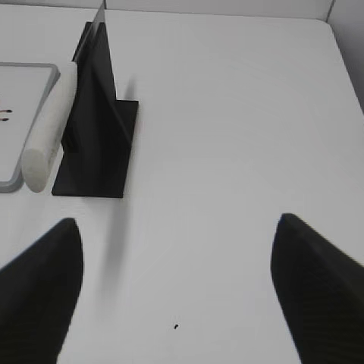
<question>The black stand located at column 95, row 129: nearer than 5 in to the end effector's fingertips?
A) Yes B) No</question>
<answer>B) No</answer>
